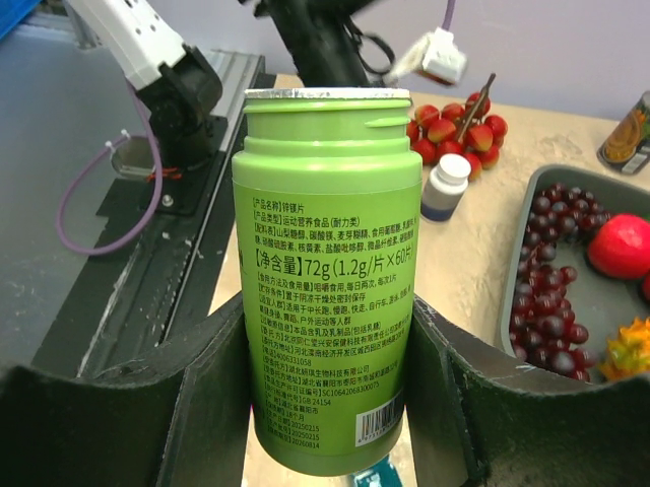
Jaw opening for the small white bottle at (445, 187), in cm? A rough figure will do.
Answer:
Somewhere near 5 cm.
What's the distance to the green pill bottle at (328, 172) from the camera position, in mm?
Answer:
Close to 84 mm.
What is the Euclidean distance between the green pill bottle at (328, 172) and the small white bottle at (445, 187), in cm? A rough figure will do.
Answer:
roughly 44 cm
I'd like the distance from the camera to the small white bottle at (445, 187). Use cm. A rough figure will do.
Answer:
49 cm.
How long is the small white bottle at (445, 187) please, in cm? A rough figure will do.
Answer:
Estimated 9 cm.
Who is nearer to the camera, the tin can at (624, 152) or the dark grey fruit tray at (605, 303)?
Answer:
The dark grey fruit tray is closest.
